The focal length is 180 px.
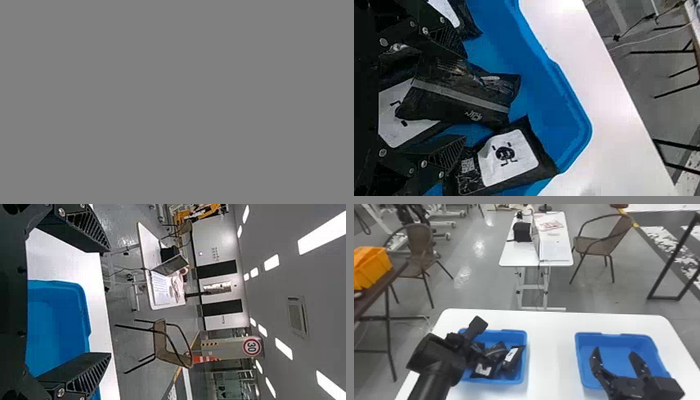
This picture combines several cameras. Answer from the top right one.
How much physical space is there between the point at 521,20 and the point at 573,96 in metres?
0.116

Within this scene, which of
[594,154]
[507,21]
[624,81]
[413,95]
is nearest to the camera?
[413,95]

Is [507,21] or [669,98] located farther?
[669,98]

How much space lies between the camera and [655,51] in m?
1.442

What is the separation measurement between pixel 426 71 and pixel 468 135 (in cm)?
10.5

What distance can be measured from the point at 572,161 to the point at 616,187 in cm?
22.8

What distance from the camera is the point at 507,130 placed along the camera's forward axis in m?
0.236

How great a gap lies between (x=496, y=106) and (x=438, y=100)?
0.220 feet

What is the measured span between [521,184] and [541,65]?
0.146 m

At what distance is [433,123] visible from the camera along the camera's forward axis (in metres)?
0.204

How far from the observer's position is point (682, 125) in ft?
6.618

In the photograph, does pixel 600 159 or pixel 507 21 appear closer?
pixel 507 21

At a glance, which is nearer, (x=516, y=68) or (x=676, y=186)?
(x=516, y=68)

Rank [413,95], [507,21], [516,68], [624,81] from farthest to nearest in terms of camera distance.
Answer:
[624,81] > [516,68] > [507,21] > [413,95]

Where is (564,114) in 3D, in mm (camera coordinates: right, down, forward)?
(54, 25, 253)

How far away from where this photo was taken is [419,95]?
173mm

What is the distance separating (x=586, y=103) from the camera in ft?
1.140

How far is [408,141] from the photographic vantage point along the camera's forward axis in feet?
0.626

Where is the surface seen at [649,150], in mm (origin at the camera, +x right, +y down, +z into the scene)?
(306, 133, 437)

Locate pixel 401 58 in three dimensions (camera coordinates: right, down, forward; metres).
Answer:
(-0.133, -0.041, 0.185)

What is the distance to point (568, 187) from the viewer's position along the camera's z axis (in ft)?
1.055

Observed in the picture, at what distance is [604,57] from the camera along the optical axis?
37.3 centimetres

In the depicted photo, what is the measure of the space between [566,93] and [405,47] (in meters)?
0.195
